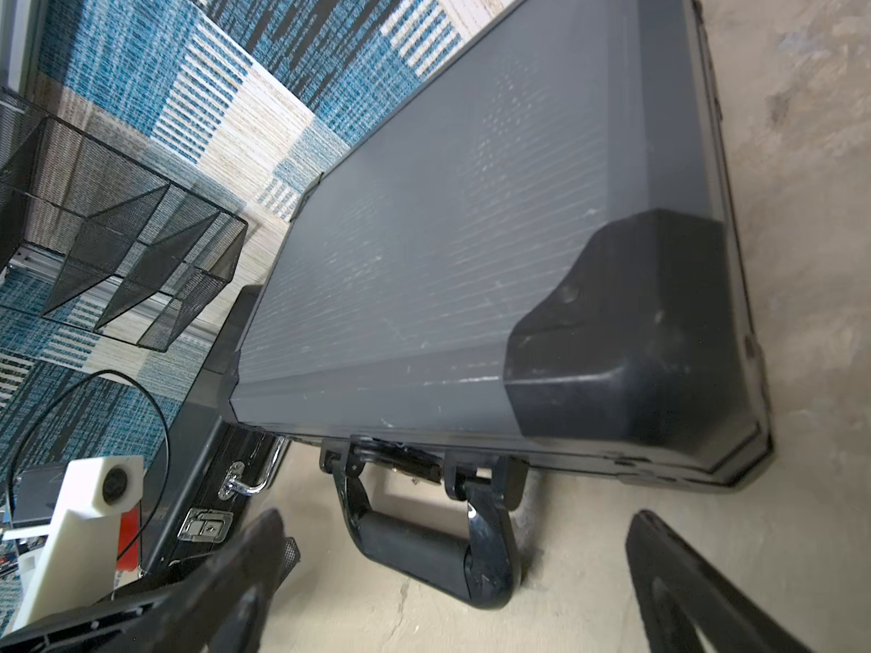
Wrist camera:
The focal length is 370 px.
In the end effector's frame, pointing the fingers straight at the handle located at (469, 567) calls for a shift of 0.4 cm right and 8.1 cm down.
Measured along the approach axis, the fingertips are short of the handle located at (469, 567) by 4.2 cm.
